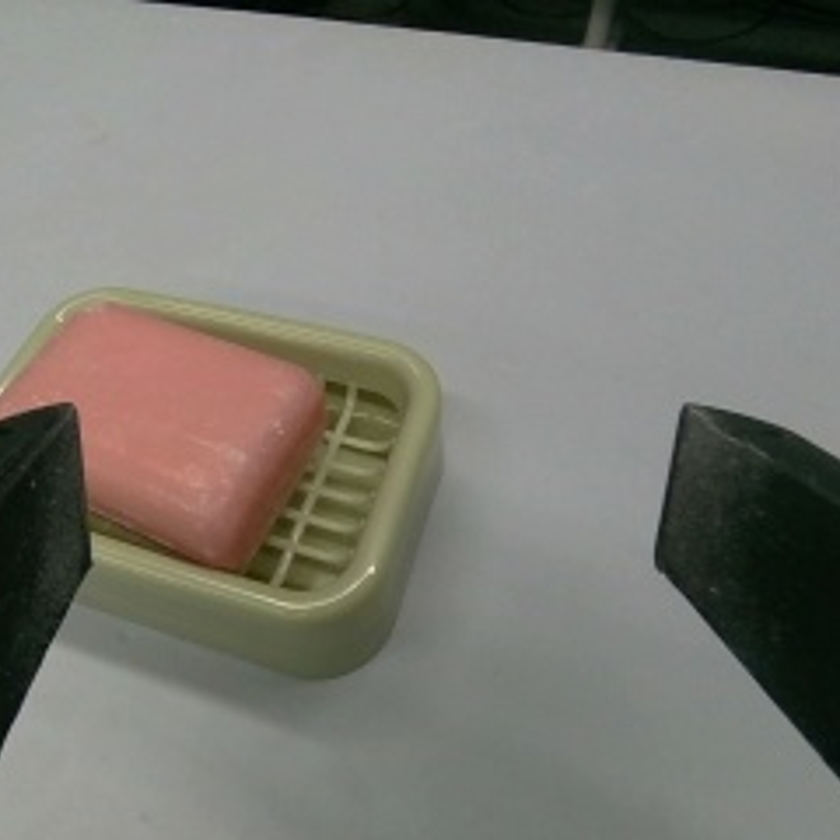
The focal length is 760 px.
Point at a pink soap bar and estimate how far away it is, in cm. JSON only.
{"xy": [201, 411], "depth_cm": 18.3}
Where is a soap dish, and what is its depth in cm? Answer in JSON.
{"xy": [302, 614], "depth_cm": 16.5}
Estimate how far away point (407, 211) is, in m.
0.29
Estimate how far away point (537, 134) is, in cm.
30.9
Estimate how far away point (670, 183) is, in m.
0.28
